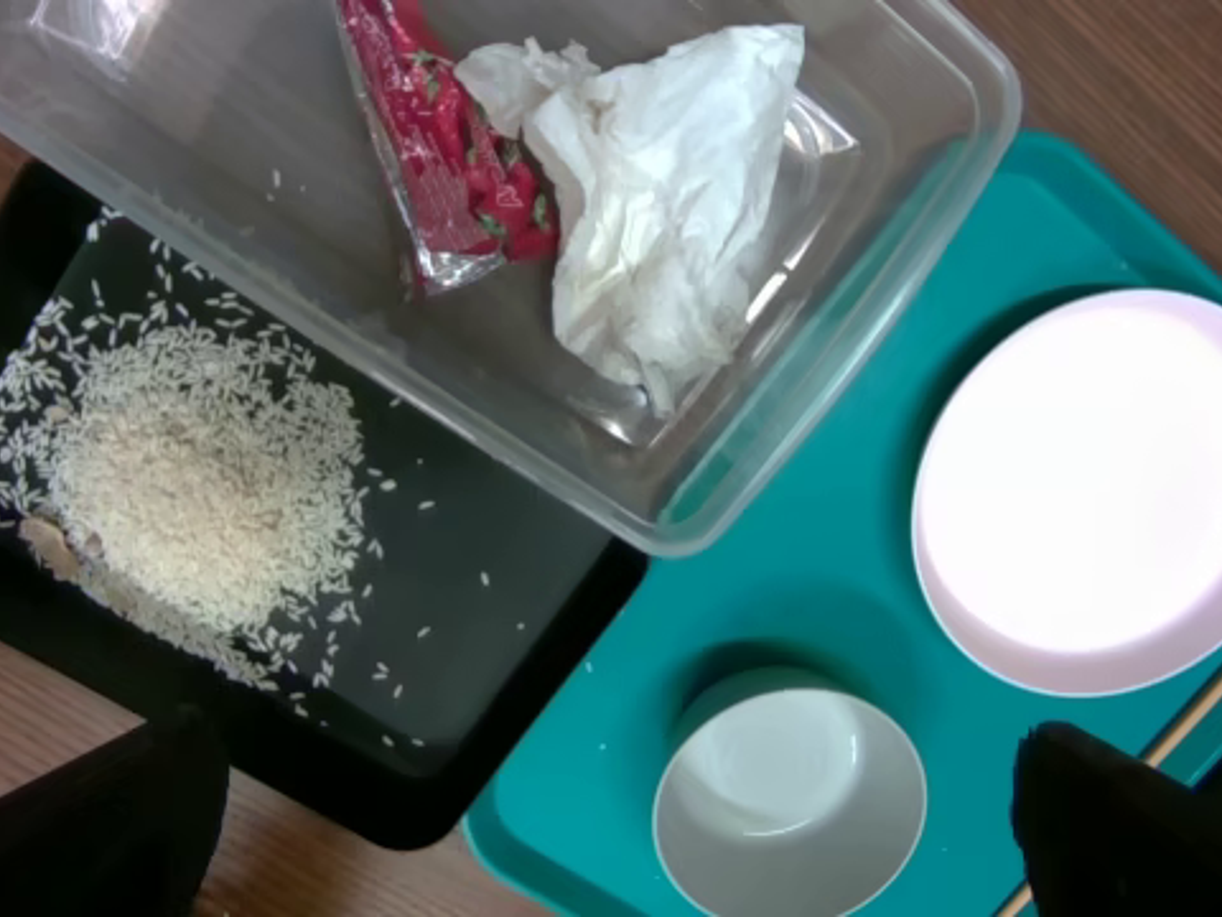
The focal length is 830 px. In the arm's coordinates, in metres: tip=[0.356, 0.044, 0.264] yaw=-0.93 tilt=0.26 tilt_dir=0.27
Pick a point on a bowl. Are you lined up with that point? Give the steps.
Bowl: at (1116, 472)
Going straight down, the gripper lands at: (560, 408)
Error right in the image ≈ 0.257 m
Error up in the image ≈ -0.028 m
Image right, in the arm's axes = (cos(yaw), sin(yaw)) = (cos(-0.93), sin(-0.93)) = (0.598, -0.802)
Image up, in the arm's axes = (-sin(yaw), cos(yaw)) = (0.802, 0.598)
Move = error right × image right + error up × image up = 0.257 × (0.598, -0.802) + (-0.028) × (0.802, 0.598) = (0.131, -0.223) m
Target = tip + move = (0.356, 0.044) + (0.131, -0.223) = (0.487, -0.179) m
Distance to move = √(0.131² + (-0.223)²) = 0.259 m
Lined up (within 0.02 m)? 0.259 ≥ 0.02, so no
